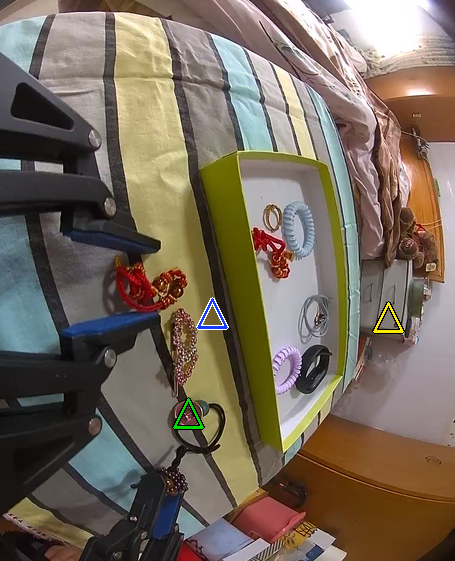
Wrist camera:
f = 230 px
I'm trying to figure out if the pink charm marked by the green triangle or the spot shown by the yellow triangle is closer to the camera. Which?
the pink charm marked by the green triangle
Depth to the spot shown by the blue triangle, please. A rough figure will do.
159 mm
